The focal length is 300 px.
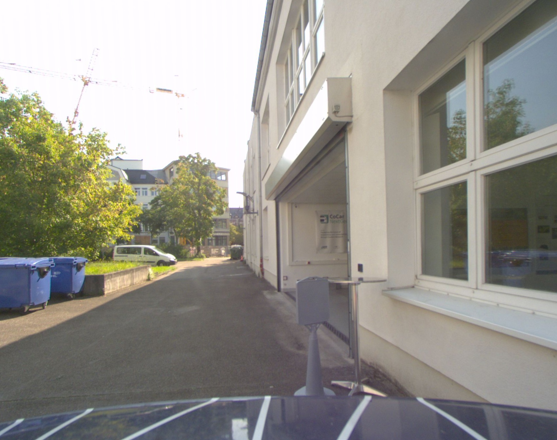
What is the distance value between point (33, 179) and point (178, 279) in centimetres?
791

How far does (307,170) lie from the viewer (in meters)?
5.85

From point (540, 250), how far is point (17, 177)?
552 inches

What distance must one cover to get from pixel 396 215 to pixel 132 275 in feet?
39.6

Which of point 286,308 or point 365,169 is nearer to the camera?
point 365,169

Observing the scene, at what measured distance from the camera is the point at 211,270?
2108 centimetres

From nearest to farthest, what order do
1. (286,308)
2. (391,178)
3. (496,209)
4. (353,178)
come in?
(496,209)
(391,178)
(353,178)
(286,308)

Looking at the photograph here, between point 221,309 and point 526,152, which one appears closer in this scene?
point 526,152

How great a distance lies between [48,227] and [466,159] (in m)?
13.3

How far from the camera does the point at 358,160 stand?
12.4ft

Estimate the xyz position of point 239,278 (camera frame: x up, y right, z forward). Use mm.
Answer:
(-3218, -2124, 15887)

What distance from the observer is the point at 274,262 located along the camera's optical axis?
10.7 meters

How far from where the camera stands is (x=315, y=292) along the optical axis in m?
10.1

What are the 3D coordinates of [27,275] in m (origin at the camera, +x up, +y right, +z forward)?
(-1.33, -6.00, 6.79)

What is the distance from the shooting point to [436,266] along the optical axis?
318cm

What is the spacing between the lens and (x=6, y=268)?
22.6ft

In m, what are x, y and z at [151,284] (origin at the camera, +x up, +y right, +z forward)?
(-3.14, -6.16, 13.88)

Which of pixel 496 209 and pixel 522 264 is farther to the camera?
pixel 522 264

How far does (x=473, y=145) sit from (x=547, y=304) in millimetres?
3404

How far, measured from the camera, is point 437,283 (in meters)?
3.15

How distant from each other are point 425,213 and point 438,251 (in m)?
0.47

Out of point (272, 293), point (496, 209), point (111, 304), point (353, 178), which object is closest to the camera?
point (496, 209)

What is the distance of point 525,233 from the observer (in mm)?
4303
